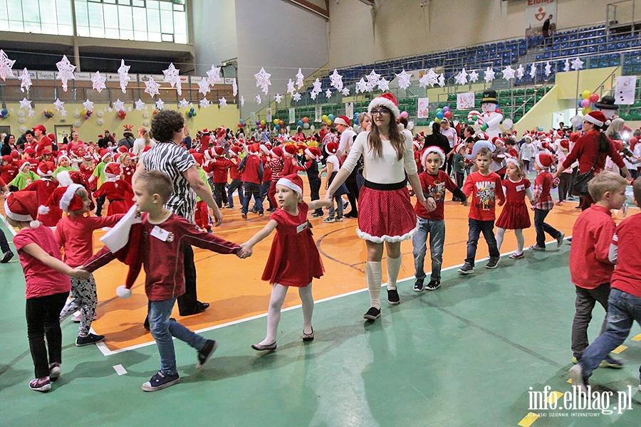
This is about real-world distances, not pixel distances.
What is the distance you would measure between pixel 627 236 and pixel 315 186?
281 inches

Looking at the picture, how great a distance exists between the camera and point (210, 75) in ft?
72.9

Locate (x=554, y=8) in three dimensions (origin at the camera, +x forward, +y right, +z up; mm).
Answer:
(23688, 11562, 10119)

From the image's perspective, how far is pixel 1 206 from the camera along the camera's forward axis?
12.7 meters

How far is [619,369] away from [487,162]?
2.81 meters

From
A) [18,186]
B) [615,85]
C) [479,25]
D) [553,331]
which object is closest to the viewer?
[553,331]

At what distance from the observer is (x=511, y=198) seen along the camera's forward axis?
604 cm

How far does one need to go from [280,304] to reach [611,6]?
80.6 ft

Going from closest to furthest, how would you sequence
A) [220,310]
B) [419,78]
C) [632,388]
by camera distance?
[632,388]
[220,310]
[419,78]

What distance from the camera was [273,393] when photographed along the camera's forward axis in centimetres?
314

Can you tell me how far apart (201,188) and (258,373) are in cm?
149

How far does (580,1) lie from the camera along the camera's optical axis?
74.9 feet

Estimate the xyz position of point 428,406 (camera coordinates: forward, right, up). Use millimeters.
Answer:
(2957, 666, -1189)

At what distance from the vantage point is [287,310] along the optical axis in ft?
15.2

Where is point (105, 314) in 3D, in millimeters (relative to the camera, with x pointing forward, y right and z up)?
(4723, -2116, -993)

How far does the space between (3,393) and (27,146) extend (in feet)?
25.3

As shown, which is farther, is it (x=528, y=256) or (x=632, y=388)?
(x=528, y=256)

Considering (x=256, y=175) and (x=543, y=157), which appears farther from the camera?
(x=256, y=175)

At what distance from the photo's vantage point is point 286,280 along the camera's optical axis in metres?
3.65

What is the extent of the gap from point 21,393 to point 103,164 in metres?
6.77

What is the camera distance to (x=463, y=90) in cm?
2134

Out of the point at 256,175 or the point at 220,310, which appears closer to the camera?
the point at 220,310

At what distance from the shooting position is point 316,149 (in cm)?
905
